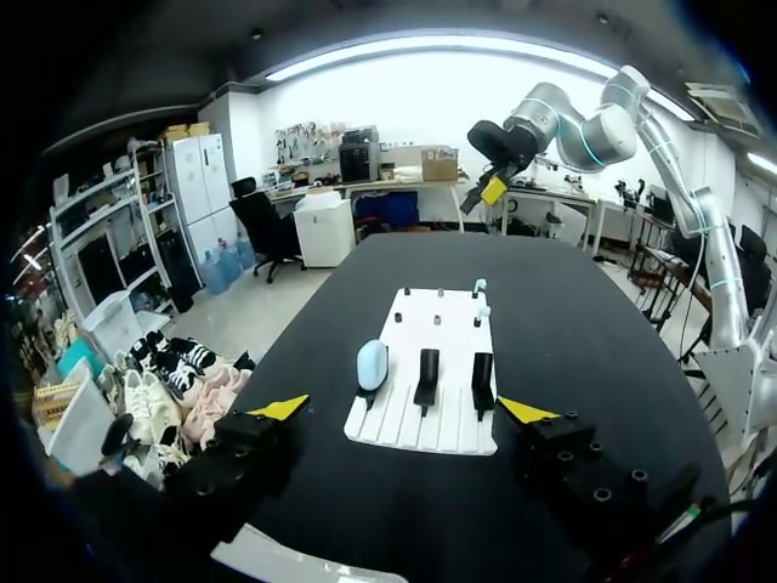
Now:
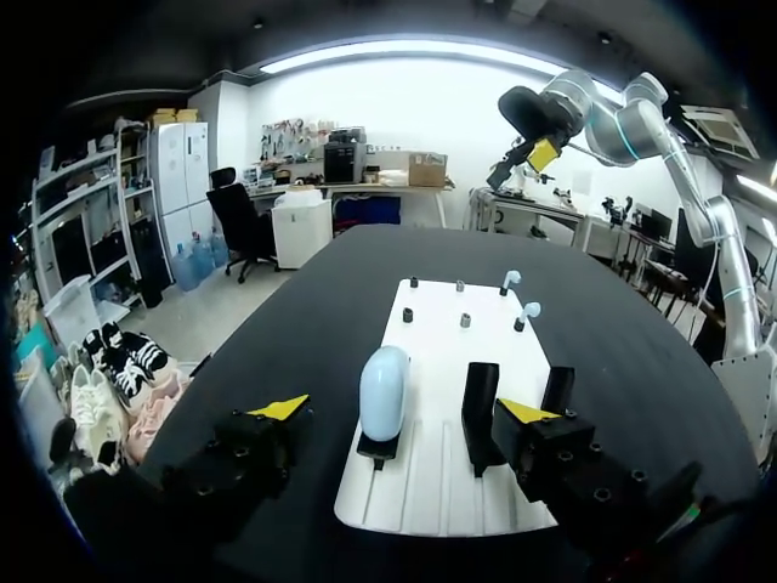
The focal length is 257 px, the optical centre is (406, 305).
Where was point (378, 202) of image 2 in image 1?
[396, 197]
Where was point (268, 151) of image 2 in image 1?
[285, 154]
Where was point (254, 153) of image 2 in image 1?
[270, 157]
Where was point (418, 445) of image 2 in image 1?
[392, 396]
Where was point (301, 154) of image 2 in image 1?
[317, 156]
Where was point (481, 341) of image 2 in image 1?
[446, 334]
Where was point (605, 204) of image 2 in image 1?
[618, 187]
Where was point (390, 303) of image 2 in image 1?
[388, 307]
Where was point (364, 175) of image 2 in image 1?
[380, 172]
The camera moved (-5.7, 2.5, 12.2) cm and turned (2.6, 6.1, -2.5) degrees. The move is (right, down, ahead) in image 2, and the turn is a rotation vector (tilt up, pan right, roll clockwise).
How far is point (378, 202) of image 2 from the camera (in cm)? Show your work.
In image 1: (396, 197)
Lens distortion: small
Corrected for the turn = (396, 197) rotated by (-2.6, -6.1, 2.5) degrees = (373, 209)
Shift in y = 209 − 202 = 7 px, too small to triangulate
Depth ≈ 260.5 cm
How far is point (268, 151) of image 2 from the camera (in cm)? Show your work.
In image 1: (285, 154)
Lens distortion: too large to triangulate
Depth ≈ 266.2 cm
